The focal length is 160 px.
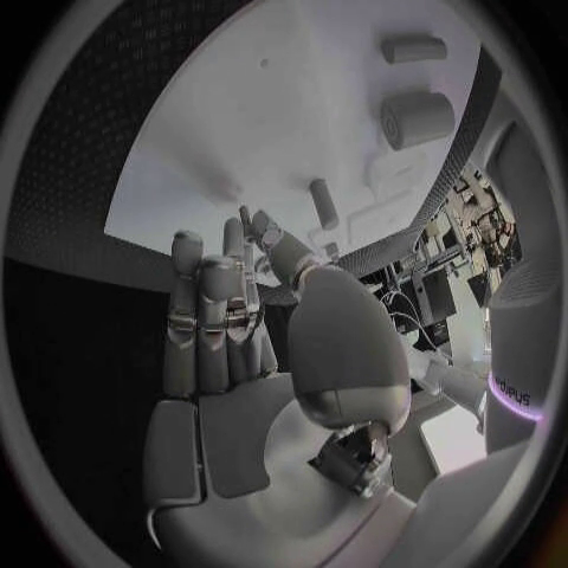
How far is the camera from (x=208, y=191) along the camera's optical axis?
114mm

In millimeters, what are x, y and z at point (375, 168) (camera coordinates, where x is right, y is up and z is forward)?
(106, 101, 139)

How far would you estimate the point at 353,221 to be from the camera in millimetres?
228

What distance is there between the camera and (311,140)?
0.330 ft

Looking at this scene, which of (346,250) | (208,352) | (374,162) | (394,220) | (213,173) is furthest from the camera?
(346,250)

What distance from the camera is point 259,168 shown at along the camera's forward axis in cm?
11.1

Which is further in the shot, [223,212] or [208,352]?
[223,212]

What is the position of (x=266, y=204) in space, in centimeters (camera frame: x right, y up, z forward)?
(-1.3, 6.3, 15.0)

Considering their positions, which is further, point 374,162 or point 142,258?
point 142,258

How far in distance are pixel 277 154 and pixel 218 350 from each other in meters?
0.115

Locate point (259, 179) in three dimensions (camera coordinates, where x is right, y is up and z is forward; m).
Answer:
(-0.017, 0.069, 0.121)

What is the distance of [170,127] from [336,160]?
133 millimetres

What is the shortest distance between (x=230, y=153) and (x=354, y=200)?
16.2 cm

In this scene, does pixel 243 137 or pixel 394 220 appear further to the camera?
pixel 394 220

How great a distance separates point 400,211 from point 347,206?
133mm

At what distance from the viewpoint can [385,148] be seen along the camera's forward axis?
0.116 m

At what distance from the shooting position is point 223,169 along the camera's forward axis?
0.103 m

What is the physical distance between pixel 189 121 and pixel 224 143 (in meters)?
0.026

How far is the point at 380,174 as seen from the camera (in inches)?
5.75

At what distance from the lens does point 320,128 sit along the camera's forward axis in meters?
0.093

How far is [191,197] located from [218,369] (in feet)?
0.392

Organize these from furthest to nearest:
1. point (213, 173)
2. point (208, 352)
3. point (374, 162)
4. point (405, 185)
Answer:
point (405, 185)
point (374, 162)
point (213, 173)
point (208, 352)

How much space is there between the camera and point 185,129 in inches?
2.68
